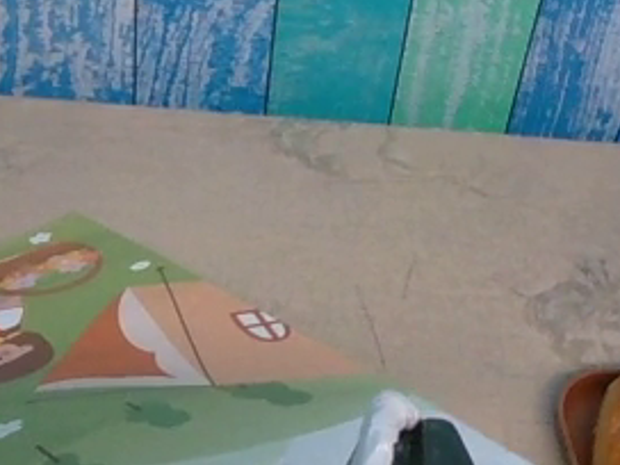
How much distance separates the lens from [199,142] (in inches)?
24.13

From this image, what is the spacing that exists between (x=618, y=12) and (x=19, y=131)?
0.430 metres

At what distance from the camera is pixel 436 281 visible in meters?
0.533

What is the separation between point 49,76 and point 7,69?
0.027 m

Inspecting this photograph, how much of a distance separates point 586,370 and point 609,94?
0.278 m

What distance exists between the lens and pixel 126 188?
0.568 metres

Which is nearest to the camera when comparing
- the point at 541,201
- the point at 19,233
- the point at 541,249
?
the point at 19,233

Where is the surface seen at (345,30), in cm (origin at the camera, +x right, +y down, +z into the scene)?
(2.6, -14.5, 63.3)

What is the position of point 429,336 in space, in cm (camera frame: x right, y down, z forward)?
(6.7, 5.7, 49.9)

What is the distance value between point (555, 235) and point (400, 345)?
15.3cm

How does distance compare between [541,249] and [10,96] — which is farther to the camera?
[10,96]

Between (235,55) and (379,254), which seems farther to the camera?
(235,55)

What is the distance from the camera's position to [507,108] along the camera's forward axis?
26.73 inches

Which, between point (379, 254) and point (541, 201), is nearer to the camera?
point (379, 254)

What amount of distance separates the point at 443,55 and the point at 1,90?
1.044 feet

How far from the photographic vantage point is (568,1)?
0.624 m

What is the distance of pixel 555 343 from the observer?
19.88 inches

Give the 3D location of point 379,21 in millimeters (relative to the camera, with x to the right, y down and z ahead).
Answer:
(50, -151, 629)

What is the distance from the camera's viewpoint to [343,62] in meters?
0.649

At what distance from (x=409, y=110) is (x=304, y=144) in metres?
0.101

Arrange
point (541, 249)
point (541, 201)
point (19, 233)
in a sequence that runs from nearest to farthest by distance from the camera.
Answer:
point (19, 233)
point (541, 249)
point (541, 201)

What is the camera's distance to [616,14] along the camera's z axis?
63.2 cm

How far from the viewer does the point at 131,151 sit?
1.961 feet
